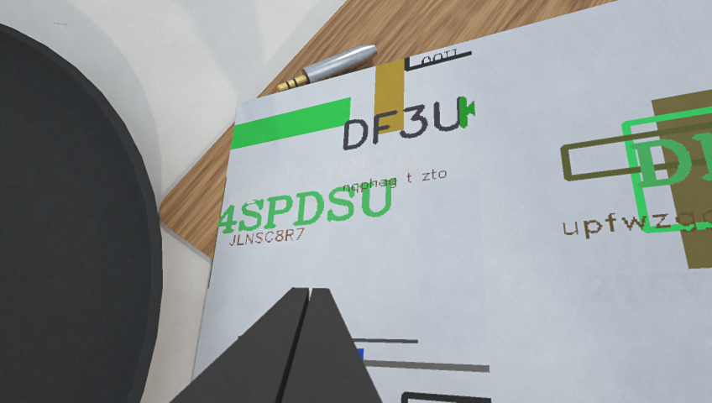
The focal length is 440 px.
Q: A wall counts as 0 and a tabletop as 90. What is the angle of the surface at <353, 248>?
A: 59 degrees
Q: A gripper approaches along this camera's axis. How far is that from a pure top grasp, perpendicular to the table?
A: 21 degrees
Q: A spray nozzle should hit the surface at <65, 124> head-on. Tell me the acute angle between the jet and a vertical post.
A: 23 degrees
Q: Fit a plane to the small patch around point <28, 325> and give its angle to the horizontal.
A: 0 degrees
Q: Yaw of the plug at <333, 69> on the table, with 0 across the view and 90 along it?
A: 30 degrees
